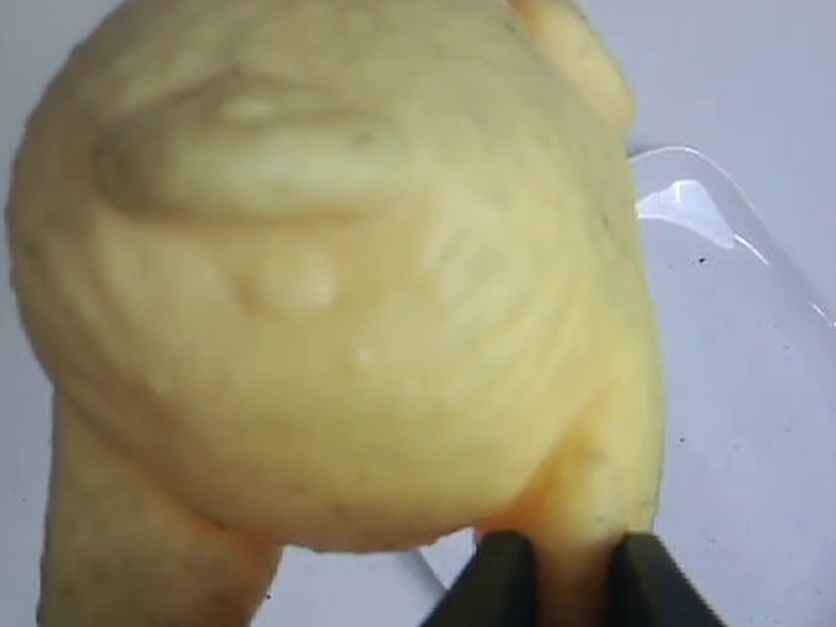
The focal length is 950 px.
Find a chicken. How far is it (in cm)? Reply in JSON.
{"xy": [322, 229], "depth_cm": 9.5}
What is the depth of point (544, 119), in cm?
11.2
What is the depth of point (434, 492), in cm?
10.7
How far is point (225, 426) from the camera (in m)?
0.099
